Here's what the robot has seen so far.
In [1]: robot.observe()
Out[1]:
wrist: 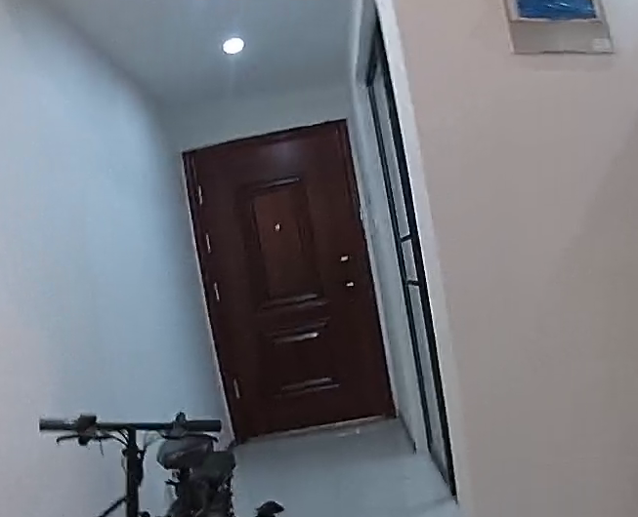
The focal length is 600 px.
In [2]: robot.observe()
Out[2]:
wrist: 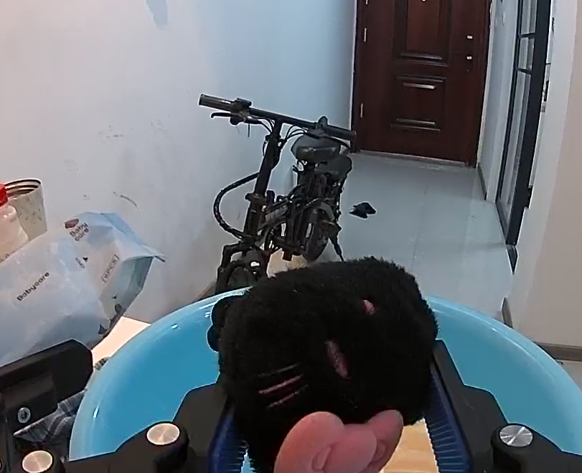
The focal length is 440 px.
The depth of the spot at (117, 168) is 3.9 ft.
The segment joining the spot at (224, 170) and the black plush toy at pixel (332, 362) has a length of 5.9 ft.
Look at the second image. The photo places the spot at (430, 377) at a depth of 0.3 ft.
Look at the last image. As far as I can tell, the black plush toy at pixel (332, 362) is 0.3 ft from the camera.
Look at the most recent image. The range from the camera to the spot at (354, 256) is 7.3 ft.
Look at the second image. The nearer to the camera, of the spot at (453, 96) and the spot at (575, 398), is the spot at (575, 398).
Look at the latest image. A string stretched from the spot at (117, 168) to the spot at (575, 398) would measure 4.0 ft.
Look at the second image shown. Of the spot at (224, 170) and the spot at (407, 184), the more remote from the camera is the spot at (407, 184).
